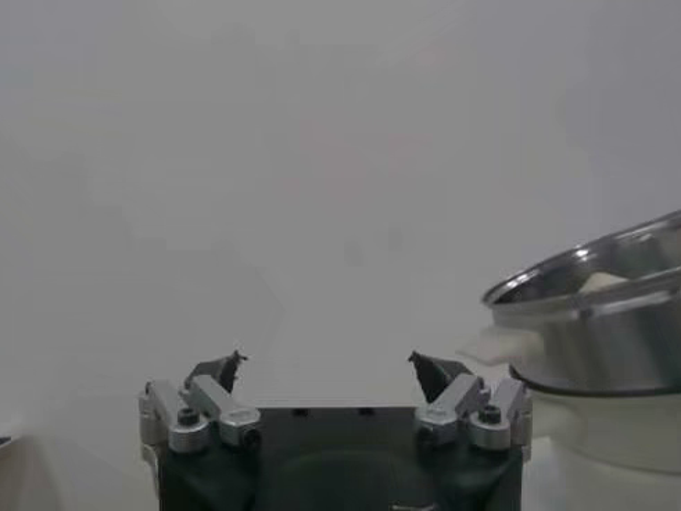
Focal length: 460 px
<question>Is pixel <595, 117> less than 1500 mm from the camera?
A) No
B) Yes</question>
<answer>B</answer>
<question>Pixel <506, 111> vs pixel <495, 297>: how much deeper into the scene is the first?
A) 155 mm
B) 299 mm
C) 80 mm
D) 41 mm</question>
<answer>B</answer>
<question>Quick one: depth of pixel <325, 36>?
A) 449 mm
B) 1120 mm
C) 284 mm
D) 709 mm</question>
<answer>D</answer>
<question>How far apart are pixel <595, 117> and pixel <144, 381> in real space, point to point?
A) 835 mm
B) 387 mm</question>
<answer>A</answer>
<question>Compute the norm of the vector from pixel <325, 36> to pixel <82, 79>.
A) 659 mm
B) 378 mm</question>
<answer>B</answer>
